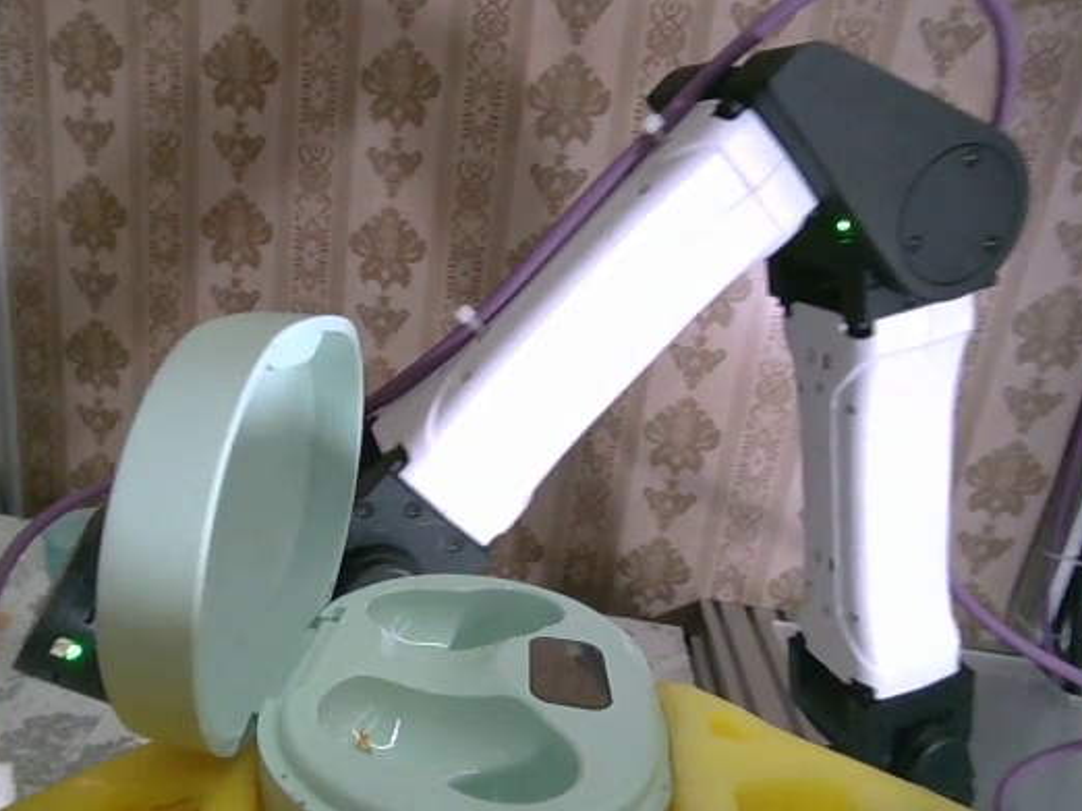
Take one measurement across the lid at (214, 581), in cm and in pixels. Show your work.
True size ≈ 3.7 cm
Edges: (180, 745), (270, 315)
Apparent size = √((270 - 180)² + (745 - 315)²) = 439 px
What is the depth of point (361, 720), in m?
0.075
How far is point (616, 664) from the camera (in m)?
0.086
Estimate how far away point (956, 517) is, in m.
0.713
